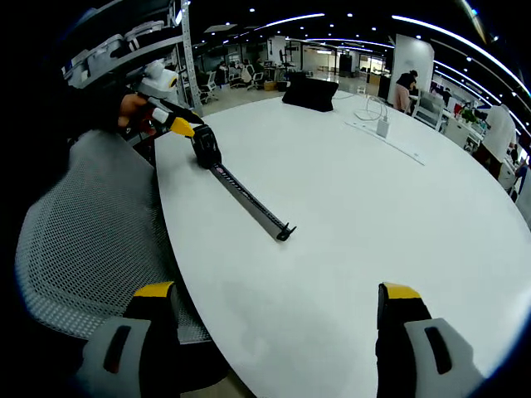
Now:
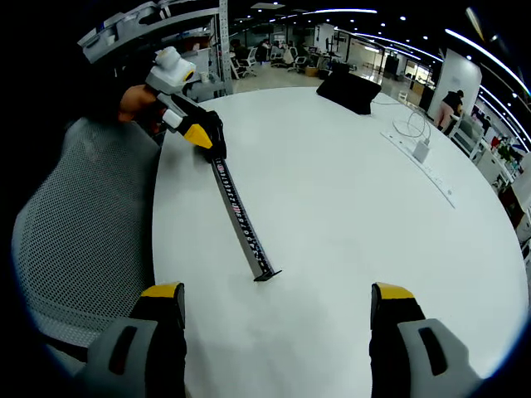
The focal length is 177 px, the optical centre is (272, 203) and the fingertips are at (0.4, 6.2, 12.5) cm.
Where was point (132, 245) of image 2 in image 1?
[142, 244]
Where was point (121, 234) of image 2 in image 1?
[131, 234]
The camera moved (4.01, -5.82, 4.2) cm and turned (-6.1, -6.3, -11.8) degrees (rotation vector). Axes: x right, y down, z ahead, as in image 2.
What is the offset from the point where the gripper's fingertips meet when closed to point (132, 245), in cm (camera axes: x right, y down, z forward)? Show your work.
Same point in image 1: (142, 244)
Lens distortion: too large to triangulate
Depth by eye ≈ 19.6 cm
Right of the camera ≈ -20.8 cm
Down from the camera ≈ 6.2 cm
From the fingertips = (right, down, depth) - fingertips = (-20.8, 6.2, 19.6) - (0.4, 6.2, 12.5) = (-21.2, 0.0, 7.1) cm
Would the fingertips close on that exact spot? no
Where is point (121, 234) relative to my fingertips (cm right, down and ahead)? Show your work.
Same point in image 1: (131, 234)
Lens distortion: too large to triangulate
Depth by eye ≈ 18.4 cm
Right of the camera ≈ -21.9 cm
Down from the camera ≈ 4.4 cm
From the fingertips = (right, down, depth) - fingertips = (-21.9, 4.4, 18.4) - (0.4, 6.2, 12.5) = (-22.3, -1.8, 5.9) cm
Would the fingertips close on that exact spot? no
